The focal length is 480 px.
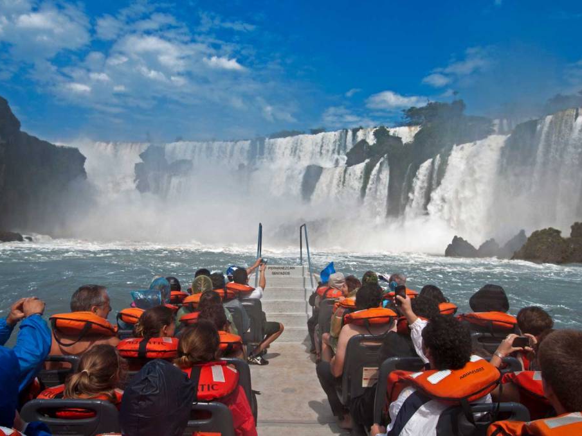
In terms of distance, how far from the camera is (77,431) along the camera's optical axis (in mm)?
2091

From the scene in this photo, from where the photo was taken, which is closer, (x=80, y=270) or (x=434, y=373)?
(x=434, y=373)

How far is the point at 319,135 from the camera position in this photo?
5508 centimetres

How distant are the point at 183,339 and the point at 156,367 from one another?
817mm

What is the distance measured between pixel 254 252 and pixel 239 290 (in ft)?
80.7

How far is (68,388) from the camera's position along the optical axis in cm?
214

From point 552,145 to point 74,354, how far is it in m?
33.3

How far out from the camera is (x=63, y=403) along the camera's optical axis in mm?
2061

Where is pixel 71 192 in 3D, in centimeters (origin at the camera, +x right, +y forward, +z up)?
(-2862, 6282, 336)

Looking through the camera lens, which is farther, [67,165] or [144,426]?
[67,165]

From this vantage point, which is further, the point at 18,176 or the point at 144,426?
the point at 18,176

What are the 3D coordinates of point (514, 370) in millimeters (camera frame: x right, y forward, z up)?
(1333, 2914, -911)

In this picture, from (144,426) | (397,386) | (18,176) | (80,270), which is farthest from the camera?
(18,176)

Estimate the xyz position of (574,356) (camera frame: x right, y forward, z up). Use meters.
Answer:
(0.91, 1.56, -0.44)

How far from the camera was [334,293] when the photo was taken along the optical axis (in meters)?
5.47

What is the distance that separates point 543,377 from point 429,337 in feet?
2.13

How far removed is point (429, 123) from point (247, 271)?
51.8 m

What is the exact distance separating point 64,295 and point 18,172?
45.0 meters

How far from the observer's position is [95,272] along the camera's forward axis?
18661 millimetres

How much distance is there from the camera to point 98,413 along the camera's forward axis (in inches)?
80.8

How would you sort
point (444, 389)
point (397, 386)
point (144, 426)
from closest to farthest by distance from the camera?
point (144, 426) → point (444, 389) → point (397, 386)

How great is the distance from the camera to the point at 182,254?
28.3 metres

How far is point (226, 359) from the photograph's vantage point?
8.93ft
